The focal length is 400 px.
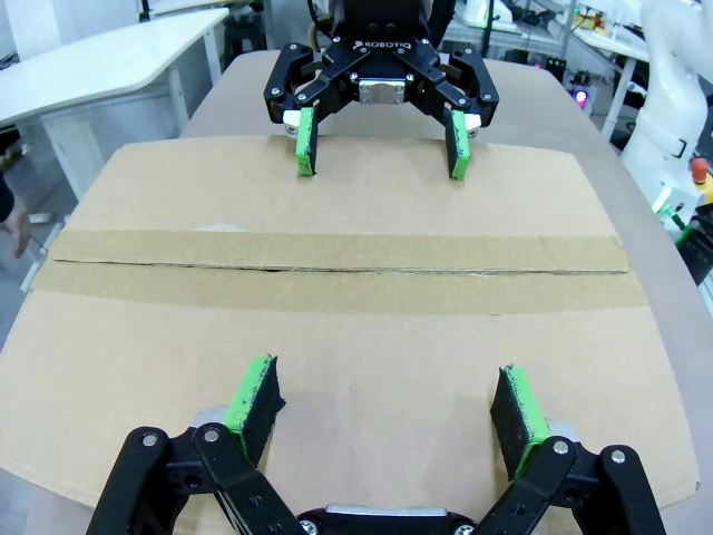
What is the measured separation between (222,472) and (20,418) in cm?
13.0

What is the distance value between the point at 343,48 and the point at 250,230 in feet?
0.473

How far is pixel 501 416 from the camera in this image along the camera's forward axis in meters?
0.120

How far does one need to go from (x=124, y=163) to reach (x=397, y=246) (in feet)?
0.685

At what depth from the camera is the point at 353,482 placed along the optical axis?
12.0cm

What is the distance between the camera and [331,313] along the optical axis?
0.164 metres

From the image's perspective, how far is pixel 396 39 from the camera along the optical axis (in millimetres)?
247

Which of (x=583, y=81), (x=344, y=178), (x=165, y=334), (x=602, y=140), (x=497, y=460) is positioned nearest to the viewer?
(x=497, y=460)

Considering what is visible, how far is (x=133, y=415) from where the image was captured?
13.4 centimetres

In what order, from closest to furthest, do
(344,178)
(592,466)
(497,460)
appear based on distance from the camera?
1. (592,466)
2. (497,460)
3. (344,178)

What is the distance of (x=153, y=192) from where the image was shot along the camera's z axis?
0.749ft

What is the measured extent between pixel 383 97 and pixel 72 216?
0.220 m

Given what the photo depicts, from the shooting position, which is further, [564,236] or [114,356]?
[564,236]

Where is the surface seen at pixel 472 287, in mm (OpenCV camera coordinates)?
(51, 6, 172)

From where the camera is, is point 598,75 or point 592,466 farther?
point 598,75

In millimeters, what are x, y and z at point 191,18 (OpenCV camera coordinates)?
(-535, -824, 1046)

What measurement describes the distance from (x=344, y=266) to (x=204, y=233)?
8.1 cm

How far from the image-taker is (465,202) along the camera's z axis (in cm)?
21.1

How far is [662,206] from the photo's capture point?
0.519m

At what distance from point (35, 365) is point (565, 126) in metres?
0.614

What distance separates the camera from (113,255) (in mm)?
190

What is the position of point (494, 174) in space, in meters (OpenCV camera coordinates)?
(0.086, -0.061, 0.237)

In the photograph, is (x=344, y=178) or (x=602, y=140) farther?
(x=602, y=140)
